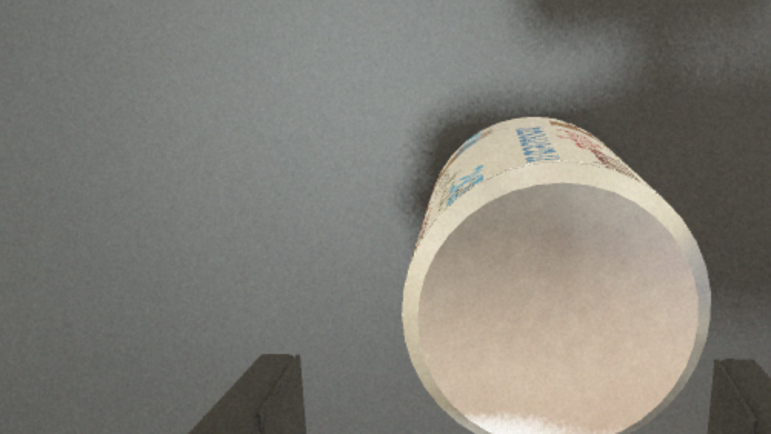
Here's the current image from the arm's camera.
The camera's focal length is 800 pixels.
left or right from the fingertips to the can: Right
gripper-frame offset to the point at x=437, y=166: 3 centimeters left, 1 centimeter up, 17 centimeters forward
TCP-closest the point at x=736, y=83 or the point at x=25, y=403: The point at x=736, y=83
the can range from camera: 19 centimeters
